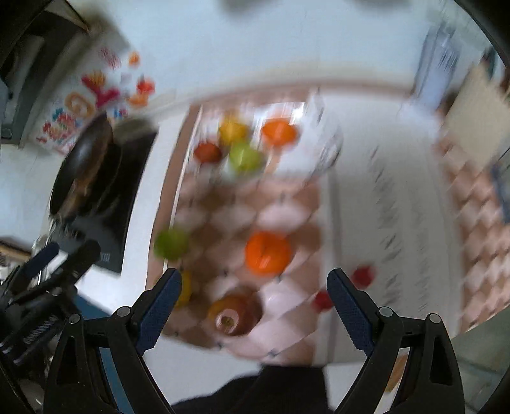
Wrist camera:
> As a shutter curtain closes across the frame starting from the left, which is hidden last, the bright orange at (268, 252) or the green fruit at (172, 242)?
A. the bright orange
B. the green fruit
A
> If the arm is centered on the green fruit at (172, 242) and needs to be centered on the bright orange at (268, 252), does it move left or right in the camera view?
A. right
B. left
A
